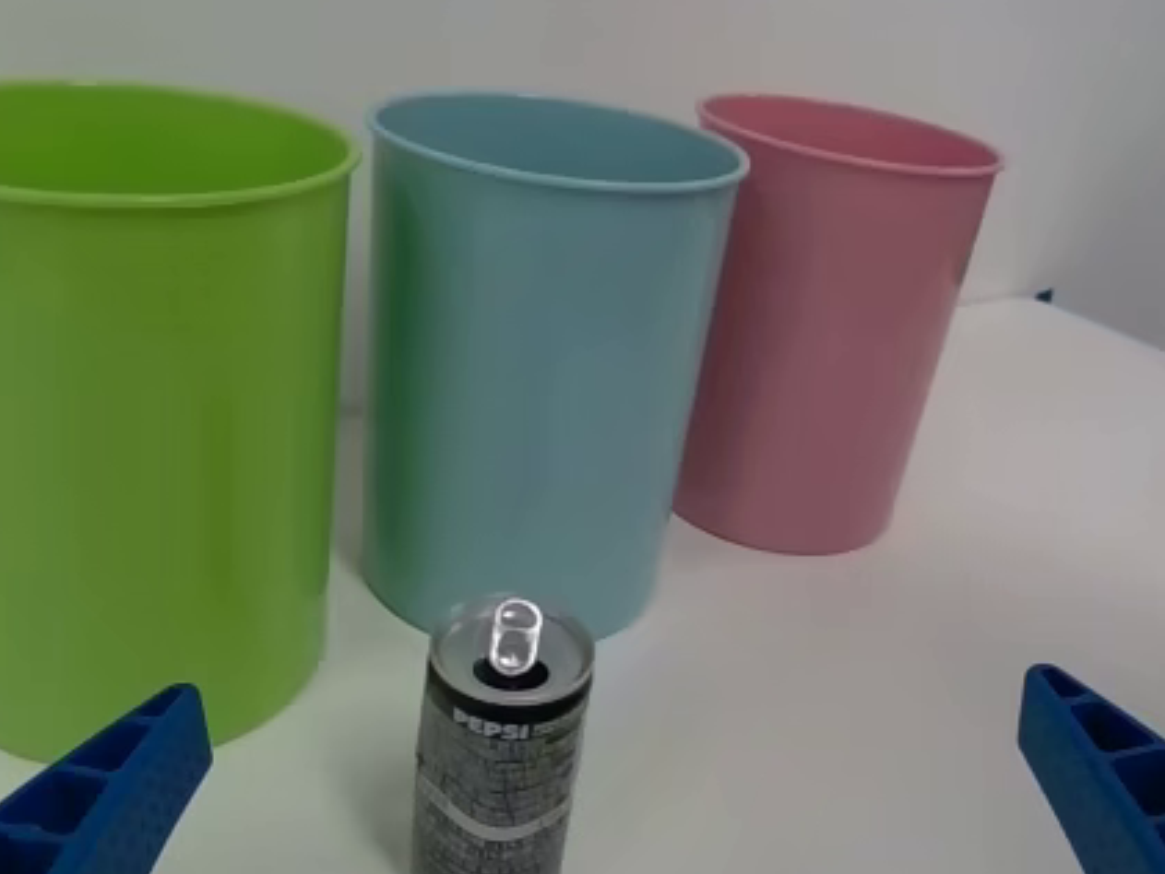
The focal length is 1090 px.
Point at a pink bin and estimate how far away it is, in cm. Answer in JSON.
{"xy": [831, 311], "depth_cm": 54.6}
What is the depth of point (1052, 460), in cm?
78.0
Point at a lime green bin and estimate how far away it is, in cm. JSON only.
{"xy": [136, 399], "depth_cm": 34.5}
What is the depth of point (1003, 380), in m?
0.905
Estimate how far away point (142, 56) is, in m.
0.523
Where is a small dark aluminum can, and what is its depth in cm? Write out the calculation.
Location: (505, 767)
Edges: (417, 751), (575, 777)
Size in pixels = √((575 - 417)² + (777 - 751)²) = 160 px
True size ≈ 5.1 cm
Distance from the camera = focal length · true size / size in pixels = 1090 · 5.1 / 160 = 34.7 cm
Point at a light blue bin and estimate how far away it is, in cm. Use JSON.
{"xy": [543, 347], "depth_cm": 43.6}
